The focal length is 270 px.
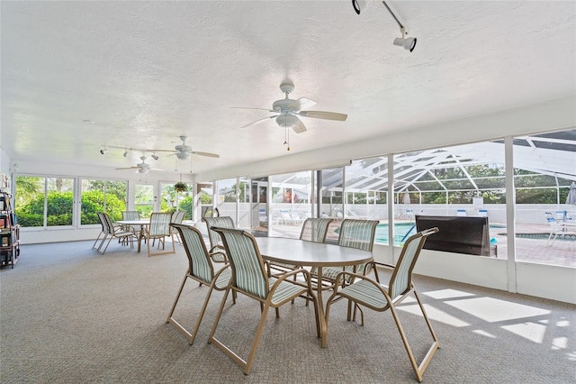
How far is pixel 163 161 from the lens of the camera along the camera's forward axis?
7.54m

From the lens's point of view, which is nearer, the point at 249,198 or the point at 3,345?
the point at 3,345

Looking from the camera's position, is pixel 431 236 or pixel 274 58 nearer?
pixel 274 58

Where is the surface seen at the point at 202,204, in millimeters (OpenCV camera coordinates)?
(-3354, 474, 10352)

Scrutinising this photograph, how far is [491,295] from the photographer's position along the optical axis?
3344mm

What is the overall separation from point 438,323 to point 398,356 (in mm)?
837

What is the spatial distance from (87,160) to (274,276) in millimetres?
7277

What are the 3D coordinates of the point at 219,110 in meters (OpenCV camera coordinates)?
(-0.91, -1.08, 3.51)

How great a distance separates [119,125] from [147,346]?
11.1 ft

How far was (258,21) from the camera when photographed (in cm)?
183

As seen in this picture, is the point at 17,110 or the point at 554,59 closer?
the point at 554,59

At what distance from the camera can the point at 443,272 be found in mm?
4066

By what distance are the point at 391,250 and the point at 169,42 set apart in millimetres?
4400

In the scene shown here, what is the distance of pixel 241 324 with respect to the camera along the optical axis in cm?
253

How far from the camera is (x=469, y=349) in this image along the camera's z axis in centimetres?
210

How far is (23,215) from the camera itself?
24.2 feet

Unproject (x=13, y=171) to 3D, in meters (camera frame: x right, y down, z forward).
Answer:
(-7.37, -0.54, 7.11)

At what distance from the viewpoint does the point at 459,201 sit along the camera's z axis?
13.5ft

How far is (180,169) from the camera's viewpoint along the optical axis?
9.09 metres

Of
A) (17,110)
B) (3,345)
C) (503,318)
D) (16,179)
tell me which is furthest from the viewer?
(16,179)

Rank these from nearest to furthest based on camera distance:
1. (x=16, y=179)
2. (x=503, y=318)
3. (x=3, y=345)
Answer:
(x=3, y=345), (x=503, y=318), (x=16, y=179)

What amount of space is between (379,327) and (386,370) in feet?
2.16

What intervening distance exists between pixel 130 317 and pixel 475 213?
4.64 m
